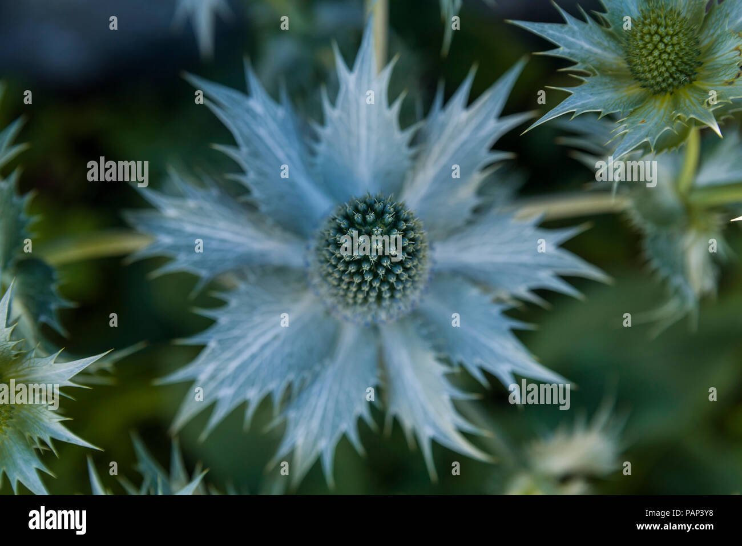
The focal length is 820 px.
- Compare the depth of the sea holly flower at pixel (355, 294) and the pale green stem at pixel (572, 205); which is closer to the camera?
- The sea holly flower.
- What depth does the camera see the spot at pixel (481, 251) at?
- 0.139 m.
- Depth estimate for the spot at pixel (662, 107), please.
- 0.120 m.
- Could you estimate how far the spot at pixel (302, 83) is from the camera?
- 0.180 m.
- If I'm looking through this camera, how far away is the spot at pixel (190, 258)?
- 0.136 m.
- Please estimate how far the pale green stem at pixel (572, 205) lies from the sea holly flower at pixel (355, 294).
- 0.048 m.
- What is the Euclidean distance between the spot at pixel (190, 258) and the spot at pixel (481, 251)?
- 0.049 m.
